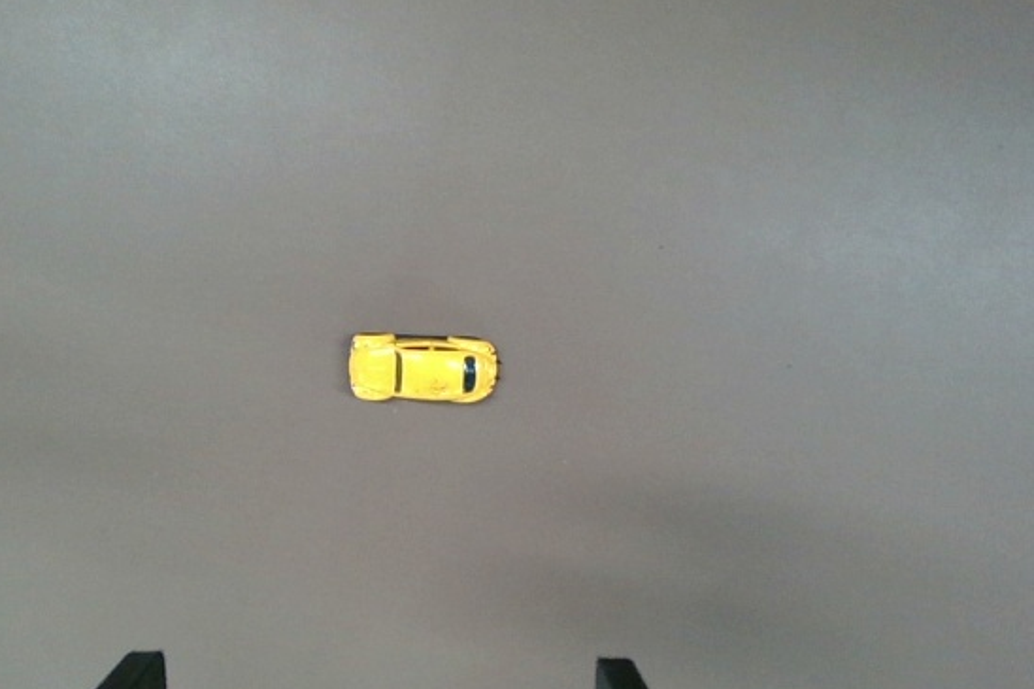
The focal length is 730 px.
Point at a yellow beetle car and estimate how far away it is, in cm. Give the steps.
Location: (419, 367)
Opposite edges: (349, 366), (496, 371)
Size in pixels = sqrt((496 - 349)^2 + (371 - 366)^2) = 147 px
Physical size: about 10.4 cm
Depth = focal length * physical size / size in pixels = 730 * 10.4 / 147 = 51.6 cm
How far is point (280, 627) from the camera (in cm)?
59.5
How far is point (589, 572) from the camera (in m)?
0.57
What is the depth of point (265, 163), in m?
0.52
